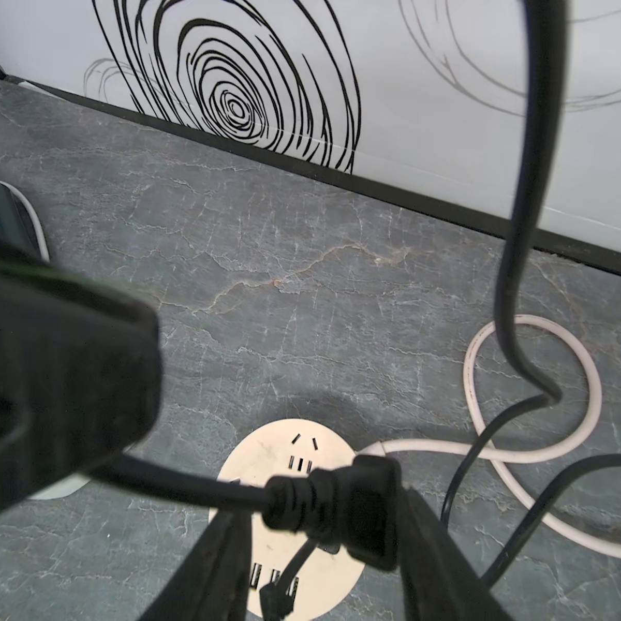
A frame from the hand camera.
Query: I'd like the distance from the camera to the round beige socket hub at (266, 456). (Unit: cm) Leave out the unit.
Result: 23.8
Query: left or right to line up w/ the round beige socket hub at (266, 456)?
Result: left
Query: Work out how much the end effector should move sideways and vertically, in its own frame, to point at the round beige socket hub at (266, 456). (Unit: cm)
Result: left 4.1, down 10.3
